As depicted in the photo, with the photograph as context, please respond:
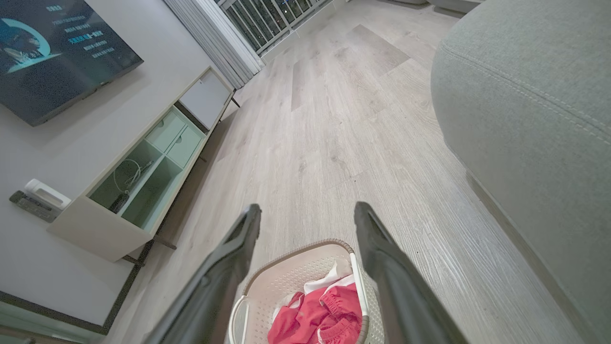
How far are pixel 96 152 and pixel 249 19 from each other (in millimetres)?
3259

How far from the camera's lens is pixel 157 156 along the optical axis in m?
1.499

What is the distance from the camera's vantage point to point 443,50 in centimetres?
38.5

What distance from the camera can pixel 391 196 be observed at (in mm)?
689

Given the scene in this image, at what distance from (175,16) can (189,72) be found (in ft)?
3.622

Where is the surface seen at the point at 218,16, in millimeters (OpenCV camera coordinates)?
(-1222, -2206, 3318)

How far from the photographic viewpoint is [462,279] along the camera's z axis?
18.00 inches

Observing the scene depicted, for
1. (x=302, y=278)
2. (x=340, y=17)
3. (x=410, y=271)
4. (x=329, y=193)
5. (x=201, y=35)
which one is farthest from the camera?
(x=201, y=35)

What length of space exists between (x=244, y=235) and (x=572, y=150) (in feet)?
0.891

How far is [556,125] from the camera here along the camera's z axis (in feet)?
0.671

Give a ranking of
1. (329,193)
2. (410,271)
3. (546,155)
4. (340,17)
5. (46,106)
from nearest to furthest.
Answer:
(410,271), (546,155), (329,193), (46,106), (340,17)

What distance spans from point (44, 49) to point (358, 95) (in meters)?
1.820

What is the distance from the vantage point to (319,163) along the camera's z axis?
1.030m

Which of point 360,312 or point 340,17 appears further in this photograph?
point 340,17

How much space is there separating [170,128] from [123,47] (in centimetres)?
89.0

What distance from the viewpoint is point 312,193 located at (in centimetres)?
92.4

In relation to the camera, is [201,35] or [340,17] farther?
[201,35]

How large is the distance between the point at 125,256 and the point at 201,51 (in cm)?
287.2

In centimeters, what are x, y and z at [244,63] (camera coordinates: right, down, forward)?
(-91.0, -164.3, 358.9)

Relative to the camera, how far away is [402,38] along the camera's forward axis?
1382 millimetres

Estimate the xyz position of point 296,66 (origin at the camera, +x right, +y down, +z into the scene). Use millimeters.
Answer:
(-84, -1111, 2508)

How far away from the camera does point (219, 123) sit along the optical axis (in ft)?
9.490

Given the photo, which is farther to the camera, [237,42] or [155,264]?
[237,42]
